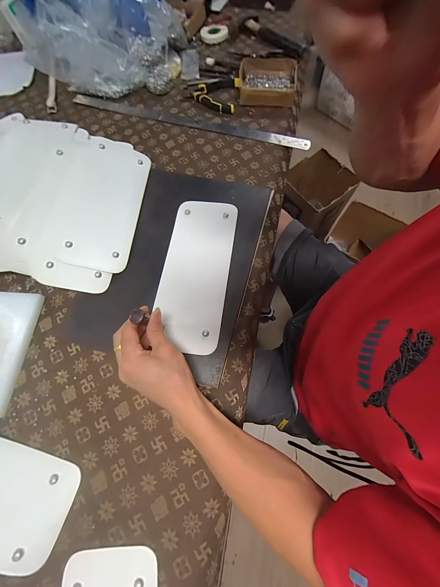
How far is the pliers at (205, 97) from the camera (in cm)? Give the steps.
Edge pixels: (187, 86), (239, 86)
Physical size across the line of sight ≈ 13.2 cm
Size in pixels = 239 - 187 = 52 px
Focal length ≈ 230 px
Depth = focal length × physical size / size in pixels = 230 × 13.2 / 52 = 58.4 cm
